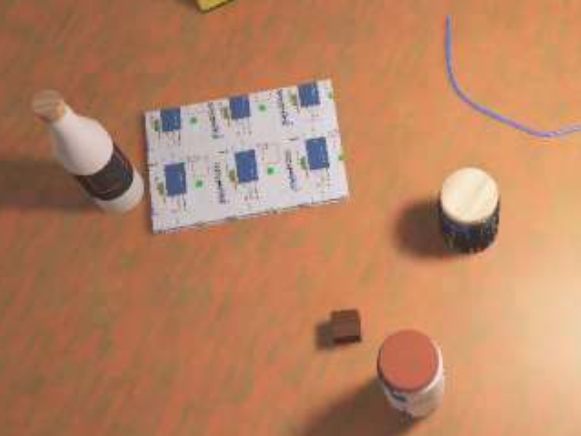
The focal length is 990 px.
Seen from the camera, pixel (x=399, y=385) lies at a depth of 95.5 centimetres.
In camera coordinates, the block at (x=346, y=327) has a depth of 109.6 centimetres.
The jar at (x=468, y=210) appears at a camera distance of 104.1 centimetres.
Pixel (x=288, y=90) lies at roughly 124.0 centimetres from the camera.
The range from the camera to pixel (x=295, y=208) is 119.0 centimetres.
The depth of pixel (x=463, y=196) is 104.8 centimetres.
